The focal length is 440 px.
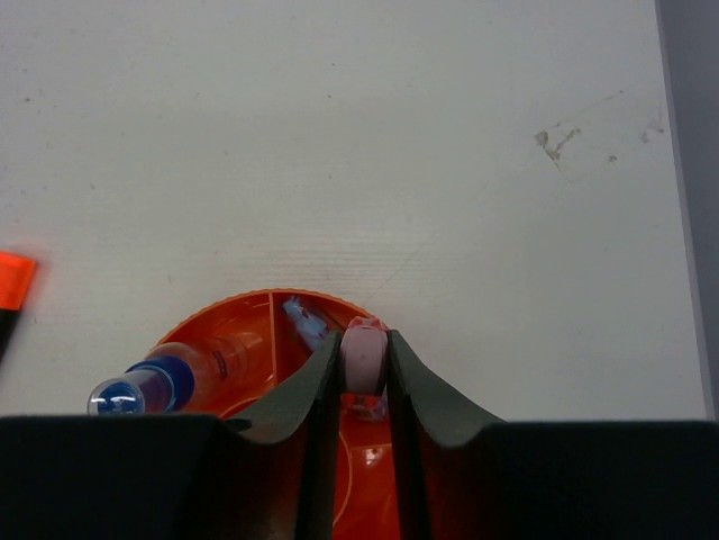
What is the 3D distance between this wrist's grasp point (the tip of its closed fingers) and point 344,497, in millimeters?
77

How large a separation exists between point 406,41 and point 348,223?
0.142 m

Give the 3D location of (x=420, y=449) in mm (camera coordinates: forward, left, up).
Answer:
(63, -7, -25)

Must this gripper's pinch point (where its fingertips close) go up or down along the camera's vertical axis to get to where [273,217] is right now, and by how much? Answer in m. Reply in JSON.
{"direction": "up", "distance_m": 0.058}

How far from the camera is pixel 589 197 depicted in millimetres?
322

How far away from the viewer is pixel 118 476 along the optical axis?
3.1 centimetres

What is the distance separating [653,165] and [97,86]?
15.88 inches

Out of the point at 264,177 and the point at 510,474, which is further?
the point at 264,177

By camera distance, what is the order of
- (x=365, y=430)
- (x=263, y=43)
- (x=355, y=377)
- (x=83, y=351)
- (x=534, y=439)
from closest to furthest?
1. (x=534, y=439)
2. (x=355, y=377)
3. (x=365, y=430)
4. (x=83, y=351)
5. (x=263, y=43)

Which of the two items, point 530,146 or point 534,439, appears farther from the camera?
point 530,146

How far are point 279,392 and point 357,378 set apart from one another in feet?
0.133

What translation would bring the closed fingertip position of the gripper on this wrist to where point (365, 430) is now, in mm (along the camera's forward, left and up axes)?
(69, 0, -58)

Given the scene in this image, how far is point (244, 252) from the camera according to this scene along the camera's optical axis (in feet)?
0.972

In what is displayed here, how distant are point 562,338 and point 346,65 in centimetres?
24.7

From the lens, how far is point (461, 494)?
0.050 metres

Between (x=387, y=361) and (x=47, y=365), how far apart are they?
25.8 cm

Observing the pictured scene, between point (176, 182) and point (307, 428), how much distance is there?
10.65 inches

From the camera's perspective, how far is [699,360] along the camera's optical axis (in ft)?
1.047

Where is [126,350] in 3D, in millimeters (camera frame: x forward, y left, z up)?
(284, 157, -47)

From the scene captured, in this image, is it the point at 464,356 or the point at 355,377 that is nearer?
the point at 355,377

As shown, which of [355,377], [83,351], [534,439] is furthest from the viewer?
[83,351]

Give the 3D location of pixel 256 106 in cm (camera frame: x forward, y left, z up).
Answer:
(30.6, 7.8, 11.9)

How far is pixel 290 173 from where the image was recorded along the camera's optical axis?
0.998 ft

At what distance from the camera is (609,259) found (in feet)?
1.046

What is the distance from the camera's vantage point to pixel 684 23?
0.345 metres

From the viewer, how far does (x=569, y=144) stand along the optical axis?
1.064ft

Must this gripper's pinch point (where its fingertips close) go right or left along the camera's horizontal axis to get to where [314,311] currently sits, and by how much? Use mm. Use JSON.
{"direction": "left", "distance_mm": 25}
